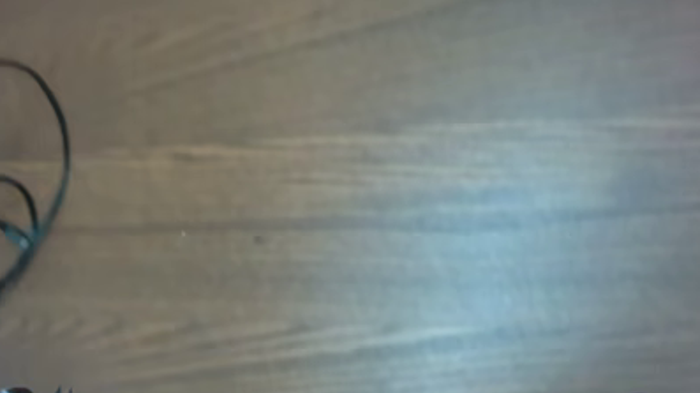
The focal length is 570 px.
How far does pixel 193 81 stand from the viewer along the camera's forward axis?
21.72 inches

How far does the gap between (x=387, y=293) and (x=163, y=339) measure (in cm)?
20.8

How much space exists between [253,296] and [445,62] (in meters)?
0.259

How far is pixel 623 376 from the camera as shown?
1.330 ft

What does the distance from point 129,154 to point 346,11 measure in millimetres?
249

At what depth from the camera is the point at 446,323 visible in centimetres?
44.4

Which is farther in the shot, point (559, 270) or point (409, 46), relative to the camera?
point (409, 46)

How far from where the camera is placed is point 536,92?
46.2 cm

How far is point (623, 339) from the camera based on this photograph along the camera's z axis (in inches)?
16.16

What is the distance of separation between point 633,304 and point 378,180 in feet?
0.703

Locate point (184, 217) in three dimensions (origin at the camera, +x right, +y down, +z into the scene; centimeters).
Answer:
(-15.3, 2.0, 52.4)

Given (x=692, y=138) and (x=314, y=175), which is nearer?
(x=692, y=138)

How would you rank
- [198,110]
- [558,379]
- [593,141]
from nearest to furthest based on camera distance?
[558,379]
[593,141]
[198,110]

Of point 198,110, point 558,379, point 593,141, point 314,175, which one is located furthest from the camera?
point 198,110

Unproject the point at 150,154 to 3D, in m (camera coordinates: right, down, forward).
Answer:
(-0.192, -0.041, 0.548)

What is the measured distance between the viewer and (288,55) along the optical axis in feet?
1.737

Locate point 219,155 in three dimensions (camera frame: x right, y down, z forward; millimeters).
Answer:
(-121, -37, 528)

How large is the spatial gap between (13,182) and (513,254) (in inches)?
19.73

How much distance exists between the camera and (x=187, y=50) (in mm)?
561

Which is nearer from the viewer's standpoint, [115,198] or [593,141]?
[593,141]

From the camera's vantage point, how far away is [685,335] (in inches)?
15.77

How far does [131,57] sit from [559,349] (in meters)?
0.480

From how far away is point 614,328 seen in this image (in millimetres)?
413
